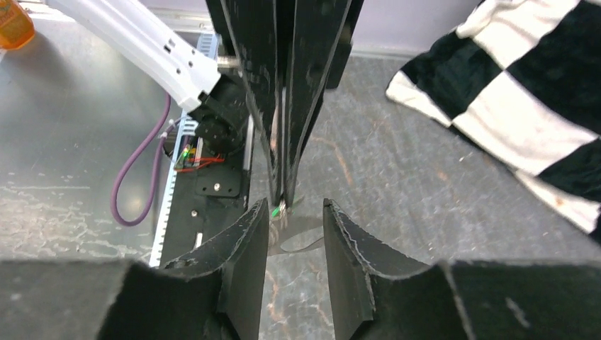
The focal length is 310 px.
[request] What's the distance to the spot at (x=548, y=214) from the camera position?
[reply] Approximately 52.3cm
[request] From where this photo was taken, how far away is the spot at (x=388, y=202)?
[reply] Approximately 50.7cm
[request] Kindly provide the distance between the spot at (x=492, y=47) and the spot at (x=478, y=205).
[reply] Approximately 25.9cm
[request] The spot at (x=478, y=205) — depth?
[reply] Approximately 51.9cm
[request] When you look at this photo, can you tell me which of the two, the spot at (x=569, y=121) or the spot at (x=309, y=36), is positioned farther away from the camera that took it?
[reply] The spot at (x=569, y=121)
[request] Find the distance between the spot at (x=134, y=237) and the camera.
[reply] Approximately 44.5cm
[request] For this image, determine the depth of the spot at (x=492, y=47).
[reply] Approximately 49.1cm
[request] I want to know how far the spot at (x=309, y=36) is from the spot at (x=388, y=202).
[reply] Approximately 42.0cm
